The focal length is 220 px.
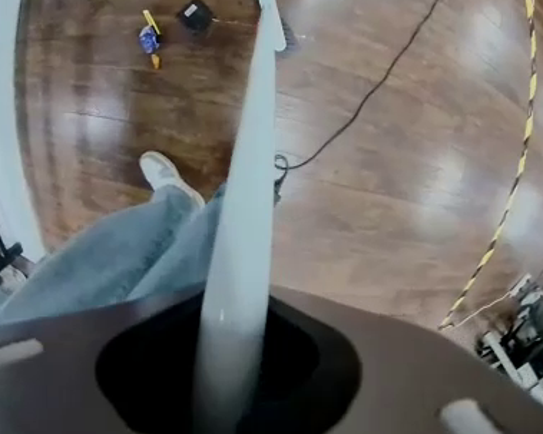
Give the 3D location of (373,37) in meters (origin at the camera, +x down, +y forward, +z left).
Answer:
(-0.484, 0.465, -0.311)

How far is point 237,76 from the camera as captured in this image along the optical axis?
510 millimetres

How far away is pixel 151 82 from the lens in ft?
1.621

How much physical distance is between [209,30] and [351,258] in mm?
942

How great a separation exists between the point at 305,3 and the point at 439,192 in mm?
796

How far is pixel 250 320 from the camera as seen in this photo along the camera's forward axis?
85 mm

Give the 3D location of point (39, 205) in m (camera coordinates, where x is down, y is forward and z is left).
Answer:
(0.004, 0.716, 1.133)

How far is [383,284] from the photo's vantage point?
989mm

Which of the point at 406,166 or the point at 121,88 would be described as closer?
the point at 121,88

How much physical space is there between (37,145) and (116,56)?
567 mm

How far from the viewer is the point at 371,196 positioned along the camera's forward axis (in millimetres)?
737

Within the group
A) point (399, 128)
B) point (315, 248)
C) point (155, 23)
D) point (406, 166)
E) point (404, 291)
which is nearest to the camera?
point (155, 23)

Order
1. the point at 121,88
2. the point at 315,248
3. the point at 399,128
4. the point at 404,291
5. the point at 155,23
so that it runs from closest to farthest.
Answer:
the point at 155,23
the point at 121,88
the point at 399,128
the point at 315,248
the point at 404,291

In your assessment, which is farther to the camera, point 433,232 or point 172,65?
point 433,232

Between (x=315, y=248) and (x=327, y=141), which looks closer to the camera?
(x=327, y=141)

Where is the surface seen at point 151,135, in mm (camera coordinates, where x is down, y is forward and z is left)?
(-251, 584, 381)

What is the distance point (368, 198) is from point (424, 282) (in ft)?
2.161

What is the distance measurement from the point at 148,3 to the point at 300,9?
442 mm

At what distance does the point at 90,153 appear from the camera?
1.970ft

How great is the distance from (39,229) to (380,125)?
165.2cm

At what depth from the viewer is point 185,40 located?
0.441 metres

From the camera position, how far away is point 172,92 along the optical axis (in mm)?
518

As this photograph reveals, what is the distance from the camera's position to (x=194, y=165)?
2.121 ft
